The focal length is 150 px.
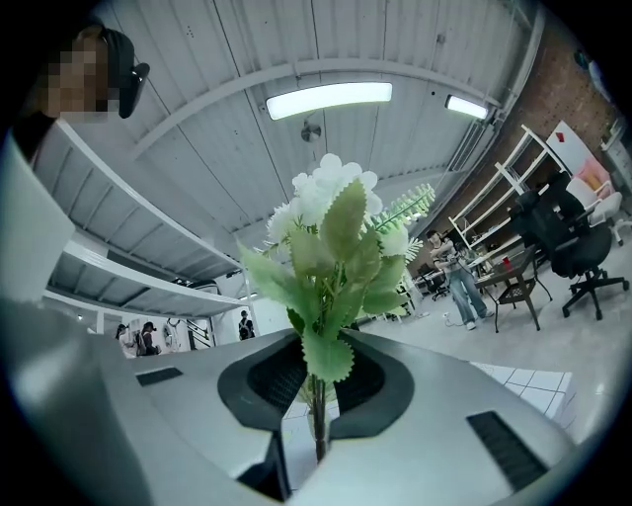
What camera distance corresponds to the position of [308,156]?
178.2cm

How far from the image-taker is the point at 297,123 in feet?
4.382

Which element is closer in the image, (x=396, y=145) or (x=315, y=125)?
(x=315, y=125)

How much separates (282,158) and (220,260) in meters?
1.431

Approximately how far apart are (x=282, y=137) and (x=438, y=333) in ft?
12.440

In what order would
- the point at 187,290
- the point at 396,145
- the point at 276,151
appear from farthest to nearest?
the point at 396,145
the point at 276,151
the point at 187,290

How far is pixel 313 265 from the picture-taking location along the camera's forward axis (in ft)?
0.300

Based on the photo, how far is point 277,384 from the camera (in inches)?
2.56

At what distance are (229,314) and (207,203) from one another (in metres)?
1.584

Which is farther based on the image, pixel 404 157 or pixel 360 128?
pixel 404 157

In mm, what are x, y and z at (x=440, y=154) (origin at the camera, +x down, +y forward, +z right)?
(-2119, 2281, 2618)

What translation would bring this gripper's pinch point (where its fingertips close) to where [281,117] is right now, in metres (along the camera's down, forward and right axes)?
(-1.207, 0.868, -0.299)

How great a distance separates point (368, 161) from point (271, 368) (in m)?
2.739

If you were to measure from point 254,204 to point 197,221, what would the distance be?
0.897 meters

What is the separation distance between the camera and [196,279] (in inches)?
56.76

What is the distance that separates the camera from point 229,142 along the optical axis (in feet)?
4.161

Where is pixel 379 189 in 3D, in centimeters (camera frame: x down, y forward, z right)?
(-122.1, 256.6, 116.1)

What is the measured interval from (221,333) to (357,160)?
3.000 m

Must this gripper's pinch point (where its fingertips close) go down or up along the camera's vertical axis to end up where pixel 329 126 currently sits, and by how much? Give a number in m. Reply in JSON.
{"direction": "up", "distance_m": 1.587}

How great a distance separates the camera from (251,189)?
75.91 inches

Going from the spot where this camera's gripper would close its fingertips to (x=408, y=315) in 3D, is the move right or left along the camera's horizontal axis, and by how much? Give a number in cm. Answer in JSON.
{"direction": "right", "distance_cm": 283.5}

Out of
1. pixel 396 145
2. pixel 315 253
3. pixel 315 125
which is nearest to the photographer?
pixel 315 253

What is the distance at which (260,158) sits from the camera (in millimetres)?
1581

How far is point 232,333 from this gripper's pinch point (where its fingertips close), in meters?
1.959

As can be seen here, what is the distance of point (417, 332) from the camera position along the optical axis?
258.6cm

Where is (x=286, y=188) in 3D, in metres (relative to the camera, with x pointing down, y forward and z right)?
(-1.004, 2.142, -0.479)
